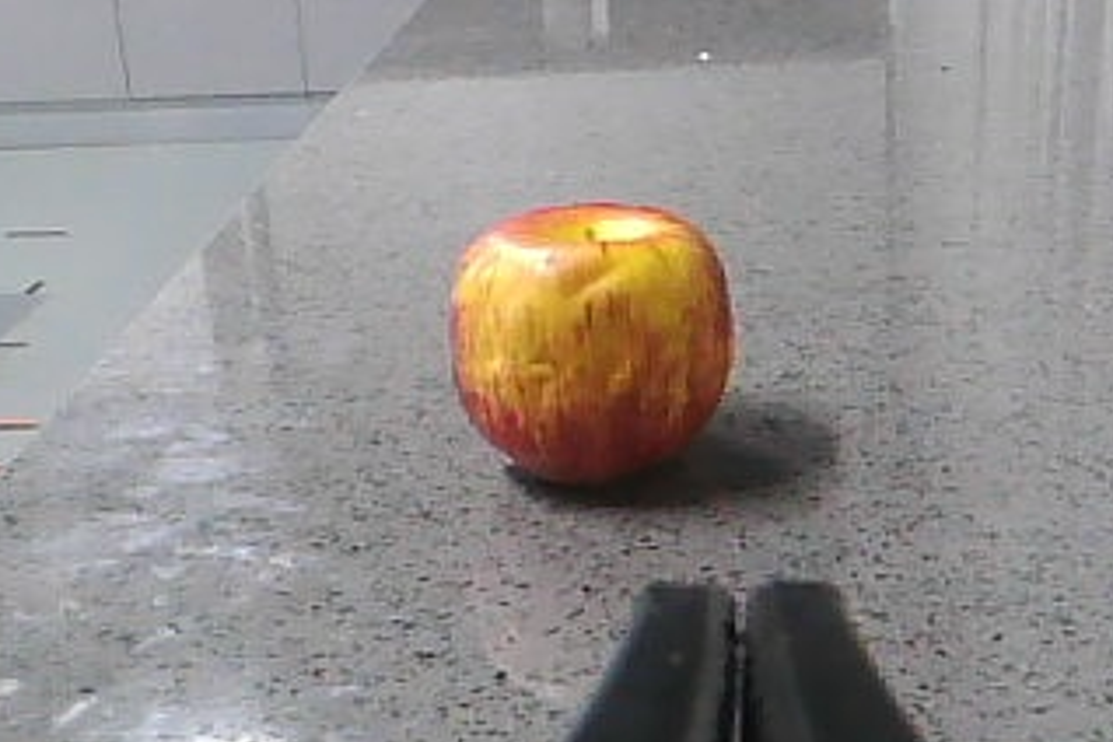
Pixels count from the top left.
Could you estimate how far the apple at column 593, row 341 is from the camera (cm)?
41.7 cm

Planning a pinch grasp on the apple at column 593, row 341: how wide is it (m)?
0.070 m

